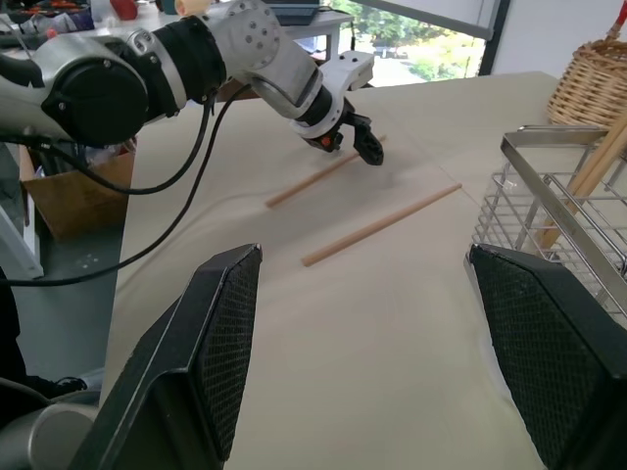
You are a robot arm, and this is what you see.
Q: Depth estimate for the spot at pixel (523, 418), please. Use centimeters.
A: Depth: 7.4 centimeters.
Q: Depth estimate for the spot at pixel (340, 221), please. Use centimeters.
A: Depth: 41.5 centimeters.
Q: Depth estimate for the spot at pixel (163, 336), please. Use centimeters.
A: Depth: 6.3 centimeters.
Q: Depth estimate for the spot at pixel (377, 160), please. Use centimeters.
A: Depth: 47.6 centimeters.
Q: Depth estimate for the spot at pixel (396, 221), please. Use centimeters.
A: Depth: 41.5 centimeters.
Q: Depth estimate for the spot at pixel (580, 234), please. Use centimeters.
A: Depth: 20.1 centimeters.
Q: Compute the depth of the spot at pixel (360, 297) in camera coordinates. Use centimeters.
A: About 33.7 centimeters.
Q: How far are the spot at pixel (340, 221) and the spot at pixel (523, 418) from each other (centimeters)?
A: That's roughly 34.4 centimeters.
